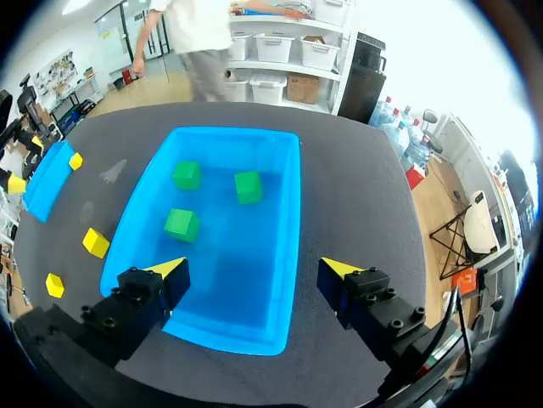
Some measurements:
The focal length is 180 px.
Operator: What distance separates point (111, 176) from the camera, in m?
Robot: ~0.267 m
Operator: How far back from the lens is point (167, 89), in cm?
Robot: ~201.2 cm
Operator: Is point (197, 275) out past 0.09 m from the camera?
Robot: Yes
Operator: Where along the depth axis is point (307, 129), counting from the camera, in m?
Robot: ~0.327 m
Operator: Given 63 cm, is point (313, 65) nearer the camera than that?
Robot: No
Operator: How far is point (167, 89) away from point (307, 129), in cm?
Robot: ~266.5 cm
